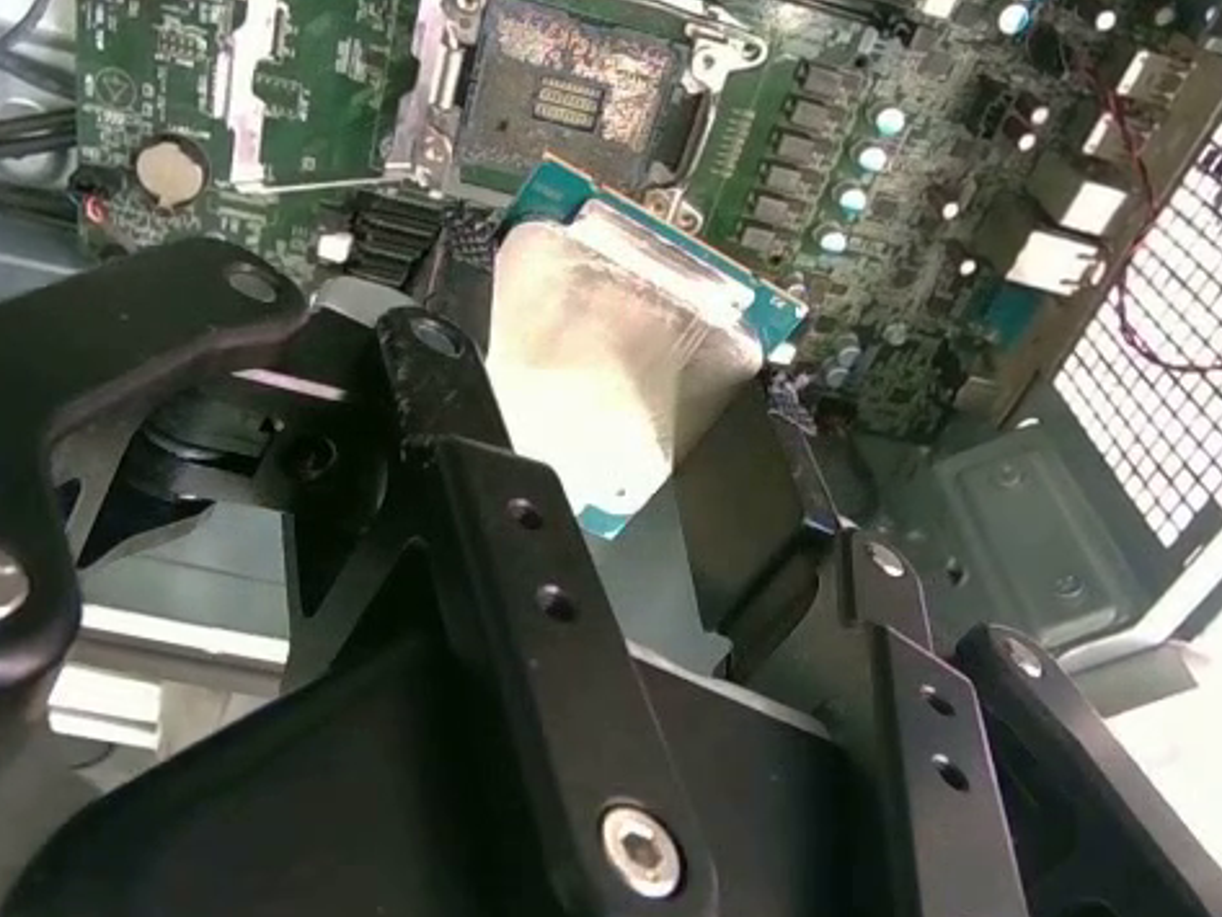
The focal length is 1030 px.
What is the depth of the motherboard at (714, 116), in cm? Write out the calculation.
Real size ≈ 29.9 cm
Endpoints: (81, 116), (1096, 116)
Size in the image = 1096 − 81 = 1015 px
Distance from the camera = focal length × real size / size in the image = 1030 × 29.9 / 1015 = 30.3 cm
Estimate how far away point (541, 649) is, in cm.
7.3
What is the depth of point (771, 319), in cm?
14.7
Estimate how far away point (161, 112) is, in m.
0.307
